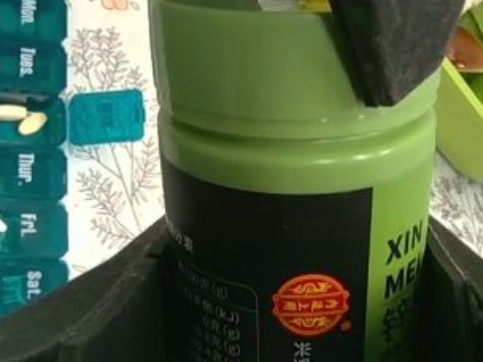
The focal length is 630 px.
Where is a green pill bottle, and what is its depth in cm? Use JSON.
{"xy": [299, 184], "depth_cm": 9.1}
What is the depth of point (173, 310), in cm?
11.9
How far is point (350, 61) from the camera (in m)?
0.08
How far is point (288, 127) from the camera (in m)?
0.09
